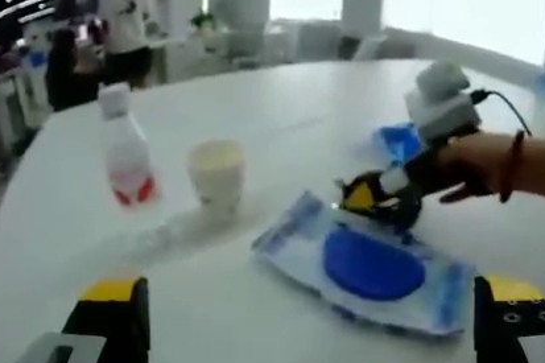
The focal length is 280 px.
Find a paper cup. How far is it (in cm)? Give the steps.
Position in the image: (214, 163)
Edges: (215, 140), (215, 221)
Span in the image = 221 − 140 = 81 px
Actual span ≈ 9.5 cm
Depth = focal length × actual span / span in the image = 280 × 9.5 / 81 = 32.8 cm
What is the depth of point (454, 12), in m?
2.022
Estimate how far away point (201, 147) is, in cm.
31.6
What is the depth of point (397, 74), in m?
1.183
